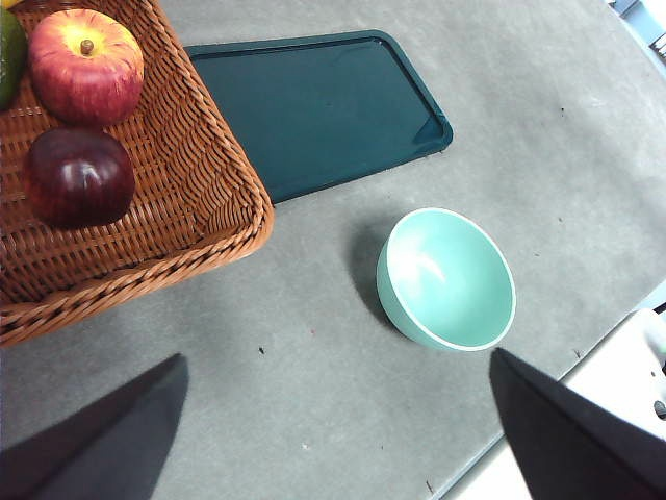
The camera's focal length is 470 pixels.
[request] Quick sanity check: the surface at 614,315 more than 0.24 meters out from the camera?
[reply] Yes
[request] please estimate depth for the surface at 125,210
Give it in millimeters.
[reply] ~303 millimeters
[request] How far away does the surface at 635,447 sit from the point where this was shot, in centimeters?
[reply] ~7.6 centimeters
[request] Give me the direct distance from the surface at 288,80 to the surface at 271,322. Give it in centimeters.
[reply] ~24.3 centimeters
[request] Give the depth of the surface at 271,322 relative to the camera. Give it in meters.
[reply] ~0.353 meters
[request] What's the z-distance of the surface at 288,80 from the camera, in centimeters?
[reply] ~46.0 centimeters
